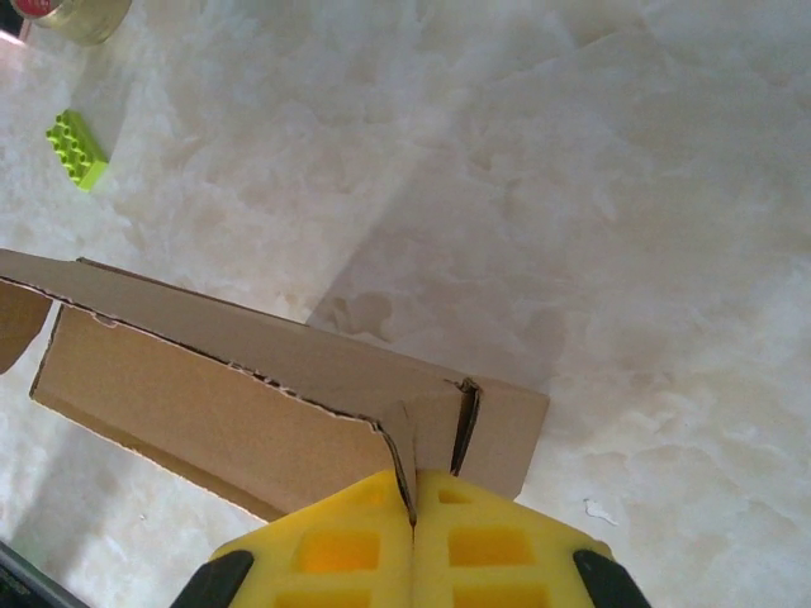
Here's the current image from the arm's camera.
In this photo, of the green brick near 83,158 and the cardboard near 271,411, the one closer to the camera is the cardboard.
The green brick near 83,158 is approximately 3.3 cm in width.
